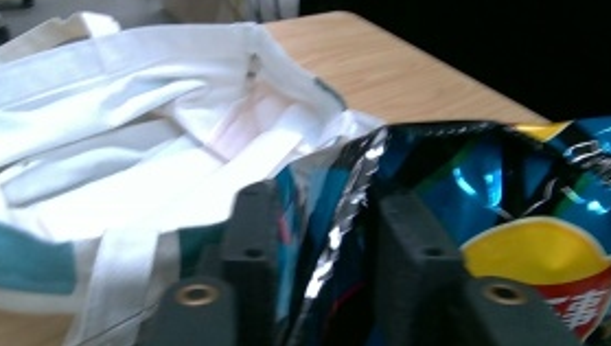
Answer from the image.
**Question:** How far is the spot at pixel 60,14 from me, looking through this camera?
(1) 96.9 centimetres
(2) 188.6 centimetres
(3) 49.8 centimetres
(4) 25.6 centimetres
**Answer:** 2

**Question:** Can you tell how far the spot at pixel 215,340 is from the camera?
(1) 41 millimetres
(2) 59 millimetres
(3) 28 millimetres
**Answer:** 2

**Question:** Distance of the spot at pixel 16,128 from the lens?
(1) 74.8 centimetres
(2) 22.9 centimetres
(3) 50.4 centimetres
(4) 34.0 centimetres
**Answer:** 4

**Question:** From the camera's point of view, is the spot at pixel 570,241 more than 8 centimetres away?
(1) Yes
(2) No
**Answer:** 1

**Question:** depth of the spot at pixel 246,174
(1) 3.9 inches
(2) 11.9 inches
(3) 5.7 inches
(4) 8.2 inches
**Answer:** 2

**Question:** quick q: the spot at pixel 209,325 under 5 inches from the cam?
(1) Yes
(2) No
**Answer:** 1

